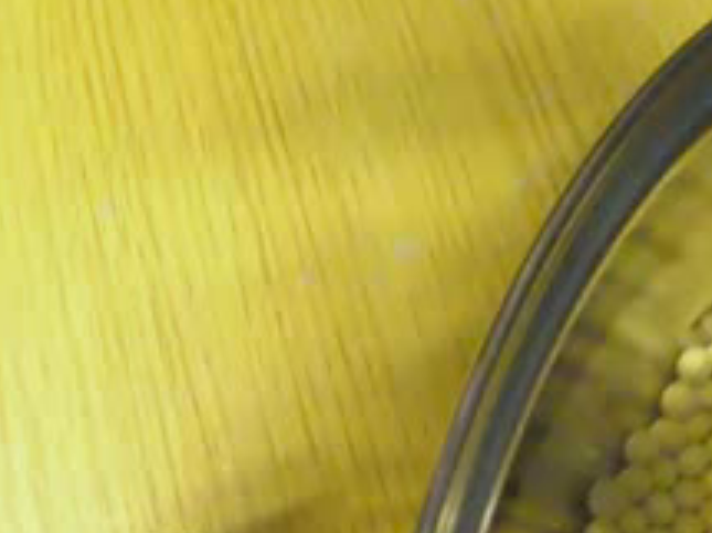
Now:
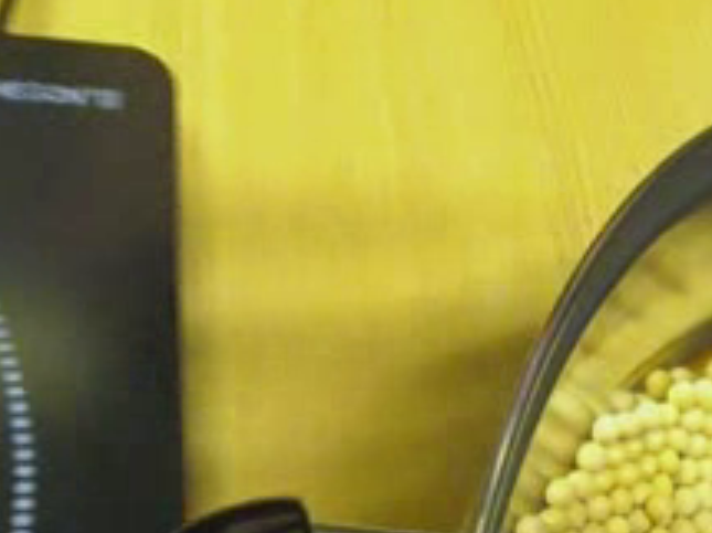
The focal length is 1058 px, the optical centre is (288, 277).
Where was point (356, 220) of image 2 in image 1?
[134, 182]
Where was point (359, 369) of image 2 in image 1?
[162, 449]
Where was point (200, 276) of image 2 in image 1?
out of view
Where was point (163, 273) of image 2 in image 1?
out of view
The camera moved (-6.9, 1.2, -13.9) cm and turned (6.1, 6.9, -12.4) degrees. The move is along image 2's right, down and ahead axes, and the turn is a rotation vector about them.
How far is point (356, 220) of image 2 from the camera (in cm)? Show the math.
In image 1: (134, 182)
Lens distortion: too large to triangulate
Depth by eye ≈ 32.7 cm
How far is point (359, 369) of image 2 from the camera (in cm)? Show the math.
In image 1: (162, 449)
Lens distortion: too large to triangulate
Depth by eye ≈ 30.1 cm
